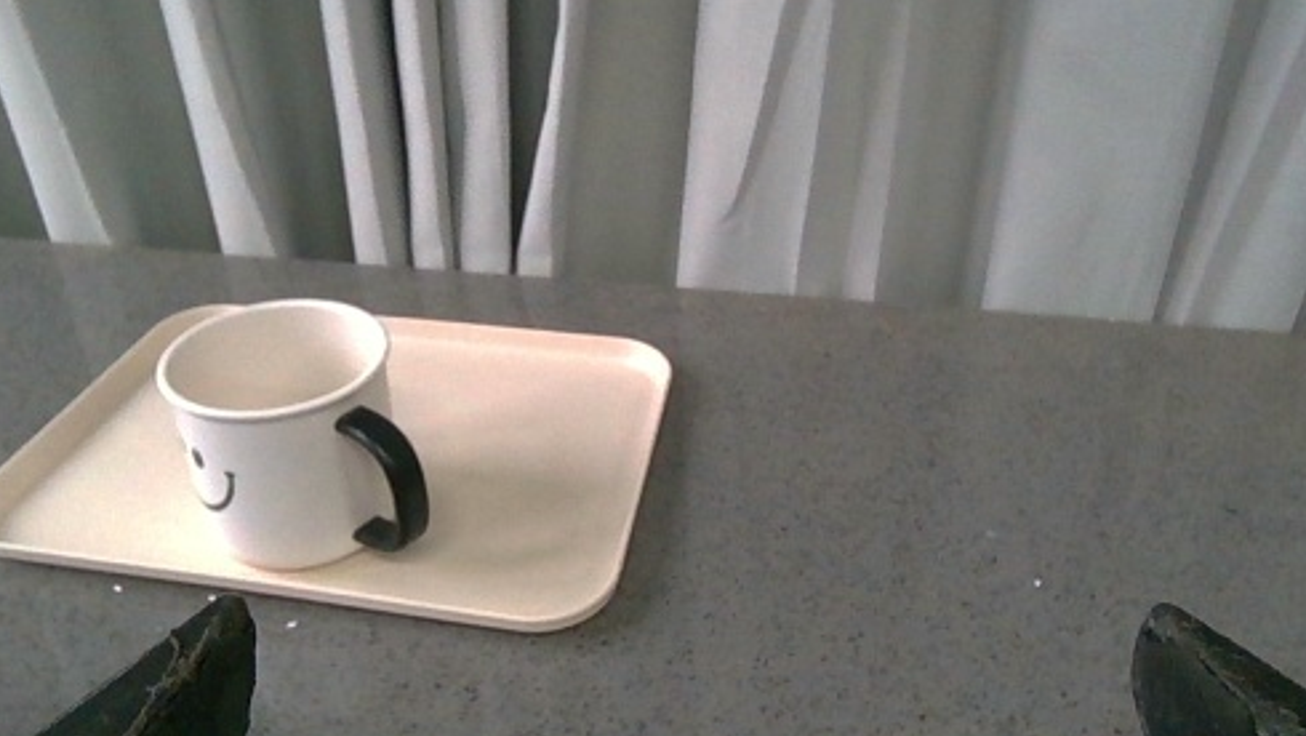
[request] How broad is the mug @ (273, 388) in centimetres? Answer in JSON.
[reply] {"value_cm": 8.4}
